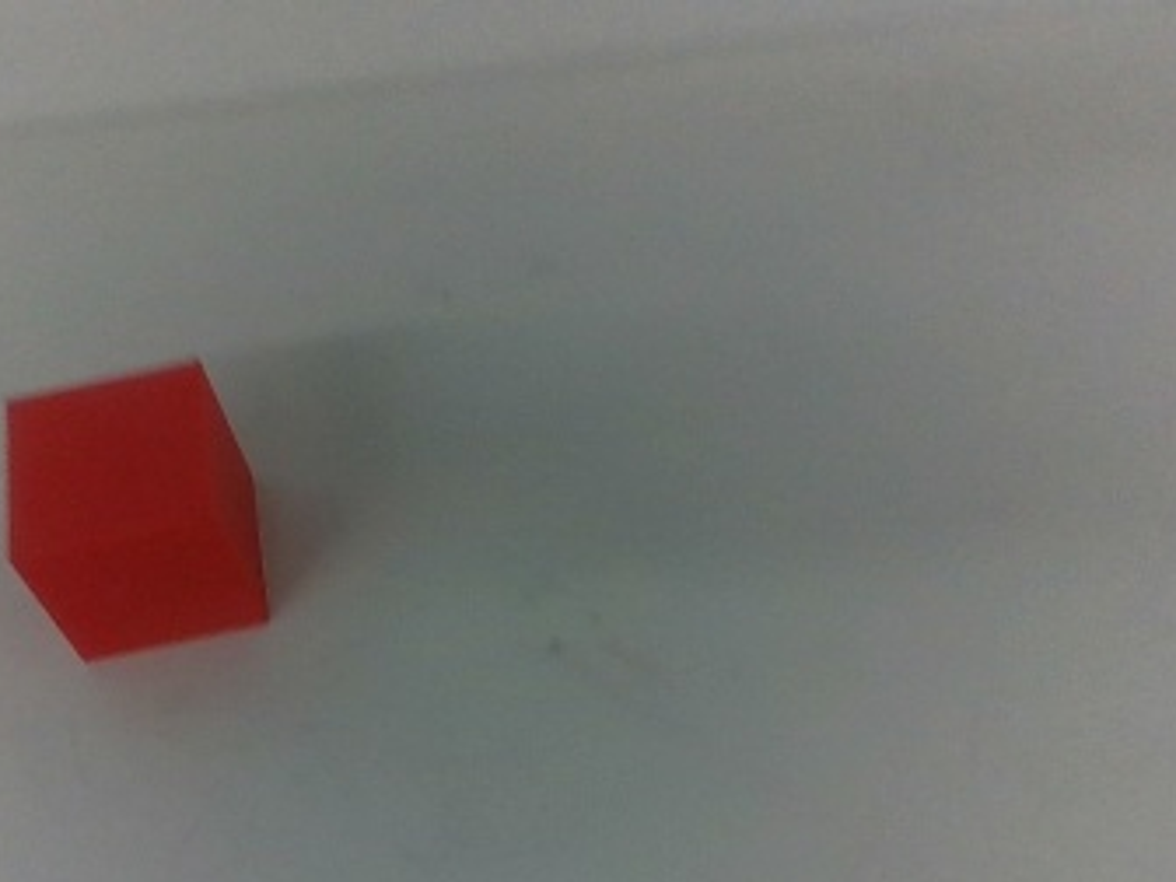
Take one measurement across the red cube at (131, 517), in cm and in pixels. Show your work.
Real size ~ 6.9 cm
Edge pixels: (103, 382), (160, 649)
Size in pixels = sqrt((160 - 103)**2 + (649 - 382)**2) = 273 px
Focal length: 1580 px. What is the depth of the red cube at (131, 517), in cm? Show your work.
Depth = focal length * real size / size in pixels = 1580 * 6.9 / 273 = 39.9 cm
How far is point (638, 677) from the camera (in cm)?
38.8
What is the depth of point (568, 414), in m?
0.428
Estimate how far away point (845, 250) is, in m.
0.443
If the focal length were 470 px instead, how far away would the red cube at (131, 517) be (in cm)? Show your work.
Depth = focal length * real size / size in pixels = 470 * 6.9 / 273 = 11.9 cm
